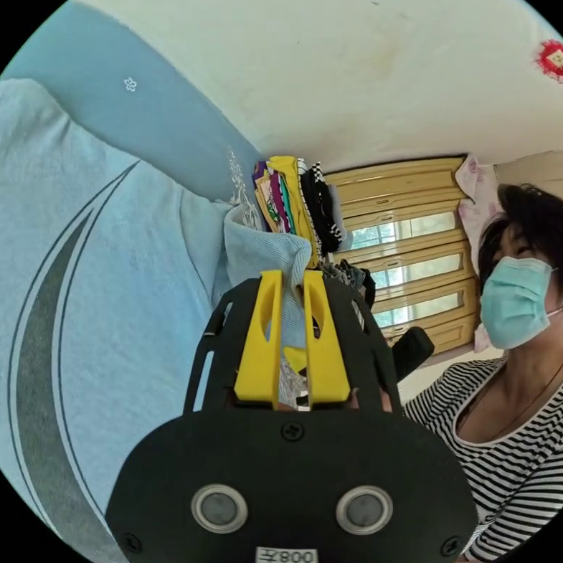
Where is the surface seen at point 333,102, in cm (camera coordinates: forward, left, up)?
(59.3, -19.3, 70.8)

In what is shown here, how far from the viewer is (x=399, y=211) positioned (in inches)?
62.81

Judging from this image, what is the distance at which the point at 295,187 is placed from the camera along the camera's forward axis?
69.5 cm

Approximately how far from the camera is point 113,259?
0.598 ft

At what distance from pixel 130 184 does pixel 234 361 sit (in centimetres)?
26.5

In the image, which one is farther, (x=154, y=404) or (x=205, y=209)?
(x=205, y=209)

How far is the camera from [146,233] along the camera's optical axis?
23.0 centimetres

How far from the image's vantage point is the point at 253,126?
0.674 m

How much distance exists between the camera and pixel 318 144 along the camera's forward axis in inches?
38.75

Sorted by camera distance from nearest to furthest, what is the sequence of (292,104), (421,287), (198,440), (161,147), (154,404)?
(198,440) < (154,404) < (161,147) < (292,104) < (421,287)

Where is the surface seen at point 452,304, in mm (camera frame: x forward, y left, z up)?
(1722, -1877, -260)

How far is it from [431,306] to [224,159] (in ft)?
7.590

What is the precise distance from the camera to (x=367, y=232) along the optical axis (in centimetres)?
181.0

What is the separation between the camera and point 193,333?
293 mm

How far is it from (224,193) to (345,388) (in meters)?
0.535

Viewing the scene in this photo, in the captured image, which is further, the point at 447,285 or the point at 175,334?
the point at 447,285

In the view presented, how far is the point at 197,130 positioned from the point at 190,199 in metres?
0.228

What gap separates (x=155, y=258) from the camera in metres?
0.242

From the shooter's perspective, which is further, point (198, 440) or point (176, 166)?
point (176, 166)

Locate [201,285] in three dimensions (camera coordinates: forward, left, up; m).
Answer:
(0.318, 0.131, -0.007)

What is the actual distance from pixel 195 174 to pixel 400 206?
5.945 ft

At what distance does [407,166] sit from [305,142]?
3.759 ft

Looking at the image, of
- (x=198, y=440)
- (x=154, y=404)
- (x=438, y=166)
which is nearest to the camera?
(x=198, y=440)
